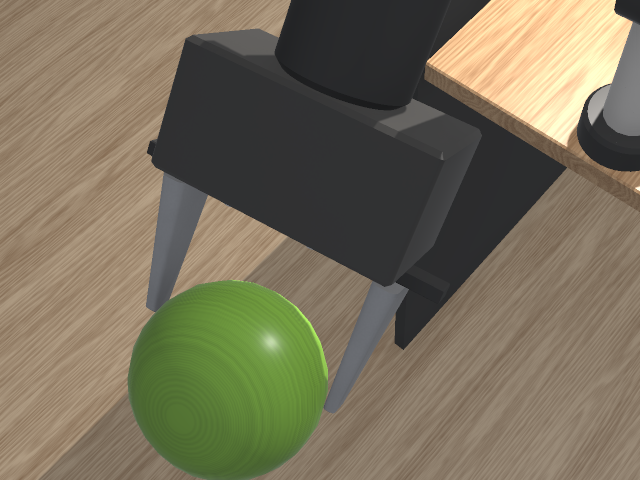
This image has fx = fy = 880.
The surface at (292,106) and the surface at (433,271): which is further from the camera?
Answer: the surface at (433,271)
How far off is the surface at (637,54) from whoever took this picture, in meters?
Answer: 0.719 m
Work out how far the surface at (433,271) is from the surface at (355,109). Measure in meters.
Answer: 1.116 m
please estimate depth for the surface at (639,83)
Measure in meters.
Answer: 0.739 m
Find how much deeper the surface at (273,20) is than the surface at (625,55) in this image. Measure in meters.
Answer: 1.197 m
From the camera, how far is the surface at (355,109), in meters?
Answer: 0.283 m
What is the Euclidean distance between the surface at (292,106) and the surface at (625,55), in meters?
Answer: 0.534 m
